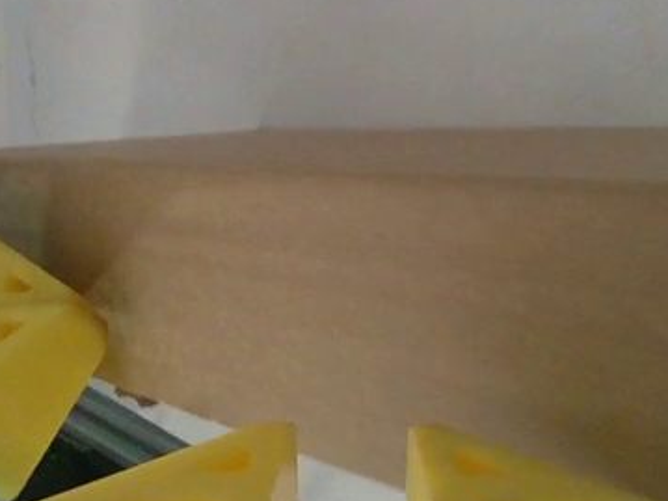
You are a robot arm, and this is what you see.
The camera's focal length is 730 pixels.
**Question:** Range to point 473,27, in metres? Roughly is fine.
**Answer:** 0.27 metres.

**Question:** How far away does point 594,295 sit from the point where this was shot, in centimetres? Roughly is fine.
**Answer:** 9 centimetres.

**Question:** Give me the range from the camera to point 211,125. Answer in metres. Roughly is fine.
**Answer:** 0.37 metres.

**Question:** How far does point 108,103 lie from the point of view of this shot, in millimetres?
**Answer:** 428 millimetres.

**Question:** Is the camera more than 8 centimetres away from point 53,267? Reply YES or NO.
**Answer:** YES.

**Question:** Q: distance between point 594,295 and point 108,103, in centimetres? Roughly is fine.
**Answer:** 39 centimetres.

